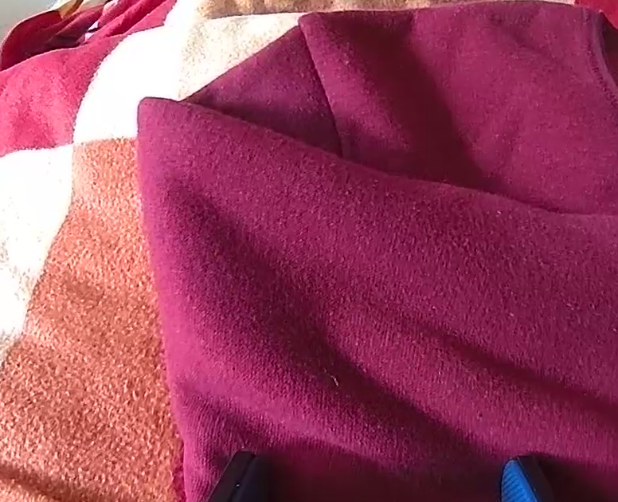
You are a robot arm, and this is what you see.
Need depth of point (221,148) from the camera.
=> 0.127 m from the camera.
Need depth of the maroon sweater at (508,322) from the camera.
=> 0.114 m from the camera.
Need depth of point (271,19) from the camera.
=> 0.206 m from the camera.
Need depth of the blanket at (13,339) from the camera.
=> 0.163 m from the camera.
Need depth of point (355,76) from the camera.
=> 0.146 m from the camera.
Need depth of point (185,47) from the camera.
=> 0.202 m from the camera.
